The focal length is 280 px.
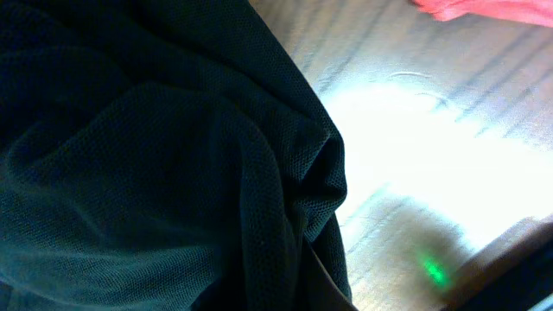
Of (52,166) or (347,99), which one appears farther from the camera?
(347,99)

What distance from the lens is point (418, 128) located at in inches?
6.14

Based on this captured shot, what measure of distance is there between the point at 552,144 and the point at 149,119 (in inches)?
8.89

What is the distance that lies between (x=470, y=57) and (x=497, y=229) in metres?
0.136

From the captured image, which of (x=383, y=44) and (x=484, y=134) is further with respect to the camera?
(x=484, y=134)

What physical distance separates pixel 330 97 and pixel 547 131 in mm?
136

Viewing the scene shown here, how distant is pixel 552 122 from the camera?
0.162 metres

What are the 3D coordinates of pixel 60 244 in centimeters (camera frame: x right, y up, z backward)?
(-8.1, -3.4, -10.6)

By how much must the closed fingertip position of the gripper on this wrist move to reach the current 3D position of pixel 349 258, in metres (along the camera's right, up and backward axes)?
(0.054, -0.040, -0.106)

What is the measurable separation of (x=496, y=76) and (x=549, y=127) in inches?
2.18

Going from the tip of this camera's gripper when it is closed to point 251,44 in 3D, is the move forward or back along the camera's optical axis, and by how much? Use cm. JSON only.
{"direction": "forward", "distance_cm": 2.1}

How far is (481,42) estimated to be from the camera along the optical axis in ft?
0.446

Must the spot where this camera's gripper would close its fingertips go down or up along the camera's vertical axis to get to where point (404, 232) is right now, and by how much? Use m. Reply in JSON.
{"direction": "down", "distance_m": 0.020}

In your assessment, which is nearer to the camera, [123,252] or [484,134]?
[123,252]

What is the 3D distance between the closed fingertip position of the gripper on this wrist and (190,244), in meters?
0.033

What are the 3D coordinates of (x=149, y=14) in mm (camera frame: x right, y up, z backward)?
(-52, 58, -115)

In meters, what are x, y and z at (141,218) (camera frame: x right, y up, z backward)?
(-0.048, -0.024, -0.102)

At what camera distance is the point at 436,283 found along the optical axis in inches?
8.85

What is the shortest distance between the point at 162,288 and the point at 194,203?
4.5 centimetres

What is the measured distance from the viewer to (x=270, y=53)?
11.6 cm

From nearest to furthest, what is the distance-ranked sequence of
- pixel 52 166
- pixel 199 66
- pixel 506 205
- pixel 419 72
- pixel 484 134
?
pixel 52 166 → pixel 199 66 → pixel 419 72 → pixel 484 134 → pixel 506 205

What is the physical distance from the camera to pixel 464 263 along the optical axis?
0.710ft

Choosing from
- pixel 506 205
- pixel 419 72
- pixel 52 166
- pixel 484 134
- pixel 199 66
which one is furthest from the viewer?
pixel 506 205

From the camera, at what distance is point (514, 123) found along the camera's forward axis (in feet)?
0.525

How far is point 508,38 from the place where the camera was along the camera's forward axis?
13.6 cm

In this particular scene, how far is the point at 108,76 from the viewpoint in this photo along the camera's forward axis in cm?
10.4

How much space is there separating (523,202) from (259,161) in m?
0.205
